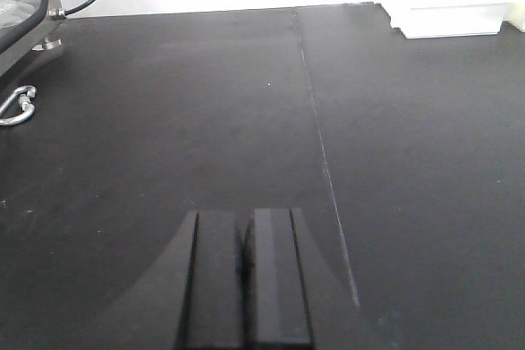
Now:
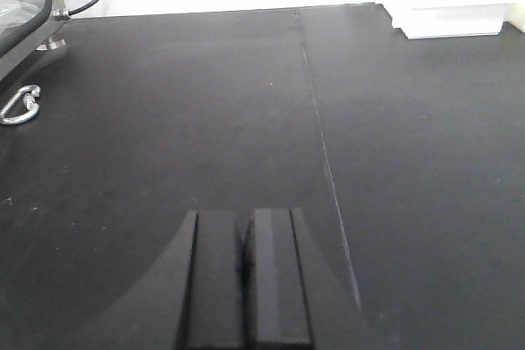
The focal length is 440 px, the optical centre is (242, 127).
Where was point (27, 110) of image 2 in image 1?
[22, 111]
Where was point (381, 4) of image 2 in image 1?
[379, 4]
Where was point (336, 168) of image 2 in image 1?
[335, 170]
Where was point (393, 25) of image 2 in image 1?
[392, 25]
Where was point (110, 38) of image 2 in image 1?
[107, 38]
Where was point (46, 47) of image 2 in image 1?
[42, 47]
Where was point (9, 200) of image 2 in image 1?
[3, 202]
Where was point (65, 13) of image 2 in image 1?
[61, 13]
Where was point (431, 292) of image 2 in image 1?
[431, 296]
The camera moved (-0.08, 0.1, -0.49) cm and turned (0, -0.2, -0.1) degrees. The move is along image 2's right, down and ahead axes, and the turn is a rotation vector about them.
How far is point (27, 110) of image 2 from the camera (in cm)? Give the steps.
In image 1: (22, 111)
Lens distortion: small
Without the rotation = (22, 111) rotated by (0, 0.2, 0.1) degrees = (24, 111)
Shift in x = 24 - 27 = -3 px, too small to triangulate
Depth by eye ≈ 54.0 cm
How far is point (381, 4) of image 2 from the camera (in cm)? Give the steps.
In image 1: (379, 4)
Lens distortion: small
Without the rotation = (379, 4) rotated by (0, 0.2, 0.1) degrees = (381, 4)
Shift in x = 381 - 381 = 0 px, too small to triangulate
Depth by eye ≈ 79.4 cm
